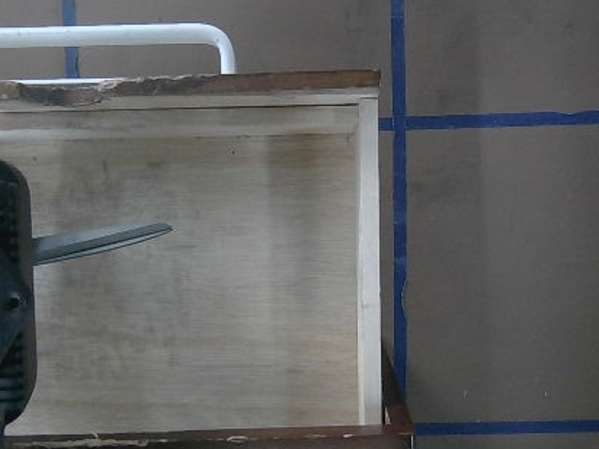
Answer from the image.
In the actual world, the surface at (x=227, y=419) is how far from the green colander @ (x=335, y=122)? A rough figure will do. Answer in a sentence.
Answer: I don't see a green colander.
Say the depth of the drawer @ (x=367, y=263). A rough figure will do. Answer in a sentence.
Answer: The drawer @ (x=367, y=263) sits about 35 cm away.
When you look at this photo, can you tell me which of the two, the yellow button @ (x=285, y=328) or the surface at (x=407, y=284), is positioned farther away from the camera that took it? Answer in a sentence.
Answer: I can't spot any yellow button.
